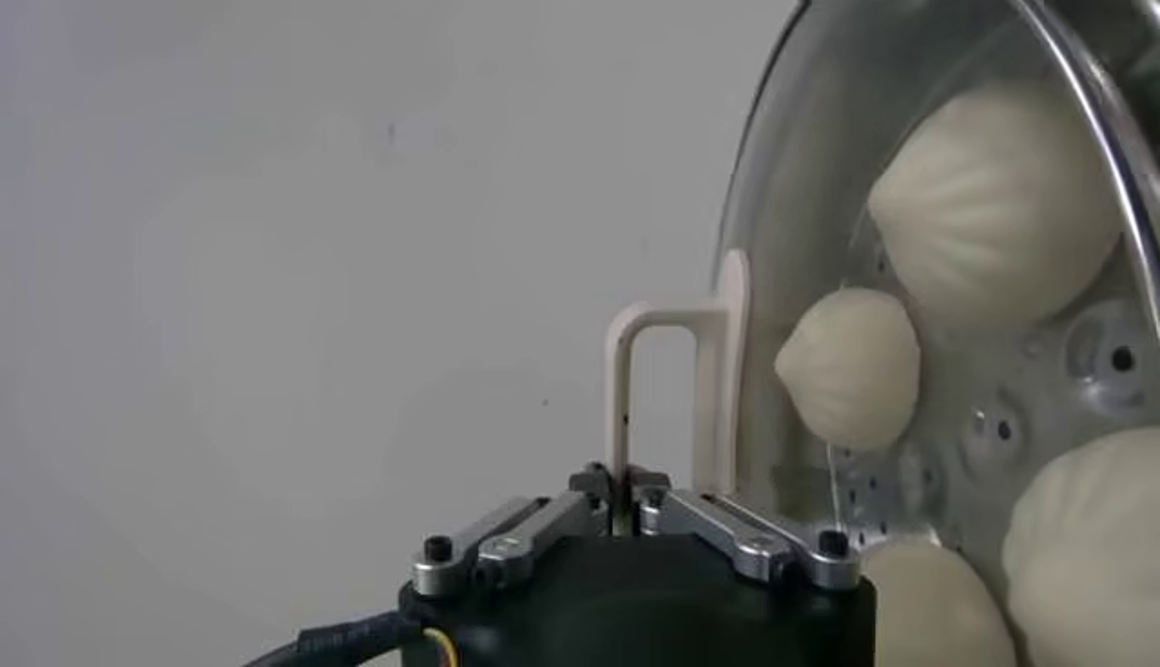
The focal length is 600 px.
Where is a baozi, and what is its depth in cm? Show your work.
Position in the image: (847, 357)
Edge pixels: (818, 300), (894, 439)
Size in pixels = √((894 - 818)² + (439 - 300)²) = 158 px
True size ≈ 7.2 cm
Distance = focal length × true size / size in pixels = 600 × 7.2 / 158 = 27.3 cm
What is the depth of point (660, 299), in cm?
51.9
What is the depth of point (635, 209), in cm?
50.5
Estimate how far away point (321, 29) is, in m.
0.48
